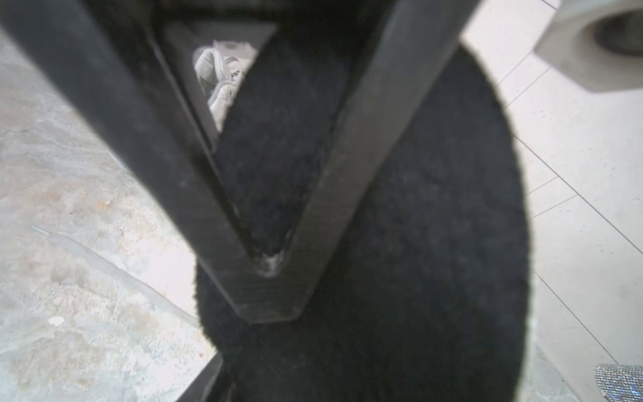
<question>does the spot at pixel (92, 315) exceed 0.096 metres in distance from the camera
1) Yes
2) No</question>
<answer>1</answer>
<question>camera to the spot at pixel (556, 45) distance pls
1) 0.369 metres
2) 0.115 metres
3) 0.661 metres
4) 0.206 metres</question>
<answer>1</answer>
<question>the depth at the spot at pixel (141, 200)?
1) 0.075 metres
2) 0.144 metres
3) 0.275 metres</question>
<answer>3</answer>
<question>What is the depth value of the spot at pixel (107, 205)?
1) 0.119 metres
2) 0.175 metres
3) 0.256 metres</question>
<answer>3</answer>
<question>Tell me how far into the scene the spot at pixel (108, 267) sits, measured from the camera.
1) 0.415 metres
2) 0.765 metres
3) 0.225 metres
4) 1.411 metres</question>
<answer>3</answer>
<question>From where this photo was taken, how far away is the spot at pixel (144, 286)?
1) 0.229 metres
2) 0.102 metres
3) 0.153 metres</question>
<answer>1</answer>
